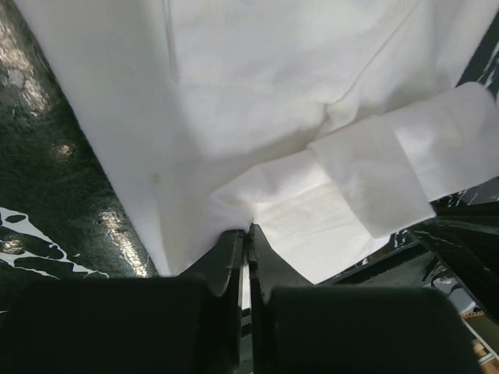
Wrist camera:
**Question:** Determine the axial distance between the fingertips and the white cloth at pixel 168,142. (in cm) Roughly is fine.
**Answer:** 2 centimetres.

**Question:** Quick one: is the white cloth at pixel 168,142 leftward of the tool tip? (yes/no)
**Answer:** Yes.

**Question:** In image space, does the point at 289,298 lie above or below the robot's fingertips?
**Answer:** Below.

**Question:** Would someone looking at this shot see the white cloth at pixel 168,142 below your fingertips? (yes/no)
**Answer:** No.

